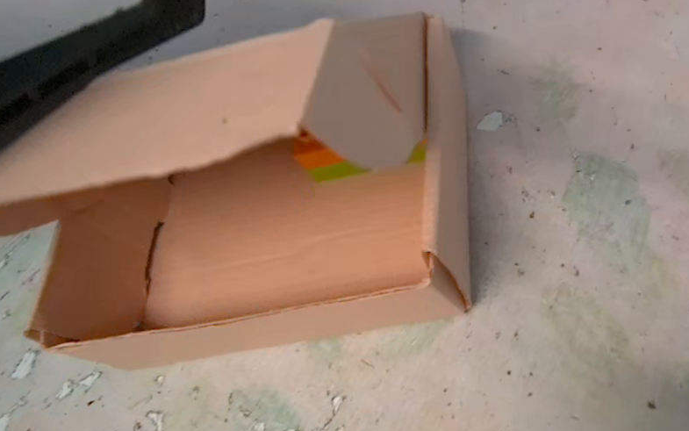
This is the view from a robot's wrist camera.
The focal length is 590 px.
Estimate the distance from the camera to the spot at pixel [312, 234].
26.8 cm
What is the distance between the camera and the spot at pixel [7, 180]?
16.7 cm
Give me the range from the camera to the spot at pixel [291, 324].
23.4 cm
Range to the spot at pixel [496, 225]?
22.9 cm
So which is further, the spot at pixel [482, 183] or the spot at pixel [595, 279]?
the spot at pixel [482, 183]
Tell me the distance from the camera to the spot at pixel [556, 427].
18.5 cm
